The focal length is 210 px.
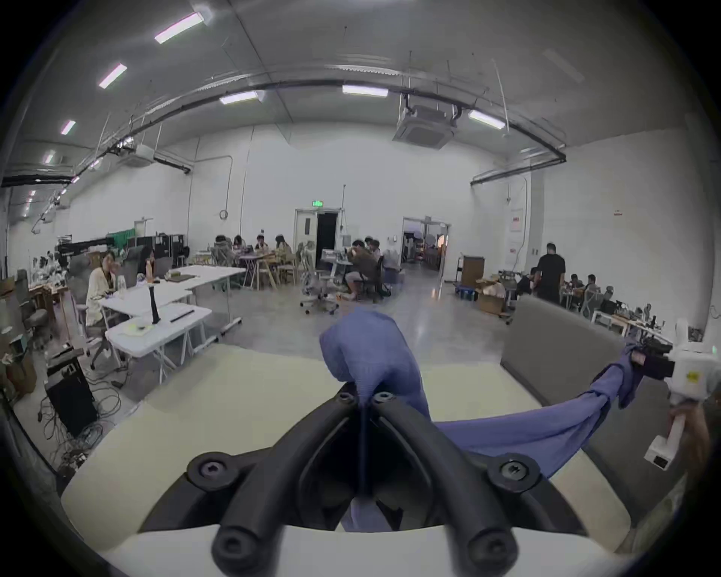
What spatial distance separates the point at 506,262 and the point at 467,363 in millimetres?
6503

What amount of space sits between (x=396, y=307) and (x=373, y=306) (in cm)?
48.3

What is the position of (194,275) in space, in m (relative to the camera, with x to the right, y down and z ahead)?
(-1.887, -0.160, 1.948)

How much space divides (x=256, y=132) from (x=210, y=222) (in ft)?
11.841

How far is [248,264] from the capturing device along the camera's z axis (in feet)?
14.510

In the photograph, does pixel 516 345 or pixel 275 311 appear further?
pixel 275 311

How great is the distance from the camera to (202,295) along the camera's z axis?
368.8 centimetres

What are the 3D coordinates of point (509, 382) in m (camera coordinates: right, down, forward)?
(0.911, 0.569, 1.024)

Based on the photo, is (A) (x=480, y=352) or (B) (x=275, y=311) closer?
(A) (x=480, y=352)

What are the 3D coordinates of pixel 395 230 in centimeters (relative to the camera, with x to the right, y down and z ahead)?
(115.0, -191.7, 678.0)

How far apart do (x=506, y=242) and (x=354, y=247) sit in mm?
6373

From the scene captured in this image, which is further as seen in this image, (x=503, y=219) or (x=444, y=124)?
(x=503, y=219)

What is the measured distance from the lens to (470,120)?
449.6 cm

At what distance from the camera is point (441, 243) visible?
7140 mm

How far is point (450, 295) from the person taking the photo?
222.01 inches

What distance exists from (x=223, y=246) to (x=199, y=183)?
15.706 feet

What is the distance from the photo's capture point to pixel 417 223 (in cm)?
697.2

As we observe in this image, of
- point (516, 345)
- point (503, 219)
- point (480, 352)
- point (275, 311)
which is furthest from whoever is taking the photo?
point (503, 219)

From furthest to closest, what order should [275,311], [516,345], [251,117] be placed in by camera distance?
1. [251,117]
2. [275,311]
3. [516,345]

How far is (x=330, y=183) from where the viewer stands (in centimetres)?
626.8

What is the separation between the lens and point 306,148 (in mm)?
5901

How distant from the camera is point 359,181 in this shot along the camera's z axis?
20.722 ft

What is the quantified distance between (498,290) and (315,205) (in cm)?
568.4
